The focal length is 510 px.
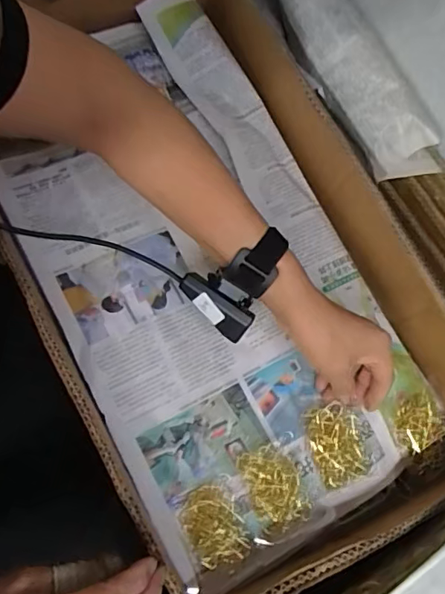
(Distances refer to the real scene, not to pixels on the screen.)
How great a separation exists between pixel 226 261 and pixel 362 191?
0.172m

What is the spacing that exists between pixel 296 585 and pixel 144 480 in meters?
0.146

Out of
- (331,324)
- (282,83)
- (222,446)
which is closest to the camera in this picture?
(331,324)

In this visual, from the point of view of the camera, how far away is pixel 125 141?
0.369 m

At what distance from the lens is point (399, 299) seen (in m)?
0.504

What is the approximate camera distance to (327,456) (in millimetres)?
457

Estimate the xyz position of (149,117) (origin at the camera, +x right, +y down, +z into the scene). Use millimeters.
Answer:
(-51, -126, 359)

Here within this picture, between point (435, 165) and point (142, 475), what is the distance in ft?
1.488

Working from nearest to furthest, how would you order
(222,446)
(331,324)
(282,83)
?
(331,324) < (222,446) < (282,83)

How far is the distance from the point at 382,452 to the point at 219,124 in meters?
0.360

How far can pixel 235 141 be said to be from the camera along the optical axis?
1.732ft

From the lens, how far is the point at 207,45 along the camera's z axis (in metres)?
0.543

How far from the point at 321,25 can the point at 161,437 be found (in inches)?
17.91

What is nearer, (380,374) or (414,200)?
(380,374)

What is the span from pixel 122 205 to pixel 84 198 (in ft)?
0.123

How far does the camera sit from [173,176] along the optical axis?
1.245 feet

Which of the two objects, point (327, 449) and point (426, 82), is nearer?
point (327, 449)

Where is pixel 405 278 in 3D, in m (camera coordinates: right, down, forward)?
(0.173, -0.017, 0.482)

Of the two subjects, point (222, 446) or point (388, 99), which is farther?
point (388, 99)

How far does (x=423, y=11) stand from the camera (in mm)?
509

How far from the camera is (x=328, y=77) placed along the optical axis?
55.8 cm

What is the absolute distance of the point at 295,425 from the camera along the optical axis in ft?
1.532

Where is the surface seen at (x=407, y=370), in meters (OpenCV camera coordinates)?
(0.181, 0.072, 0.498)
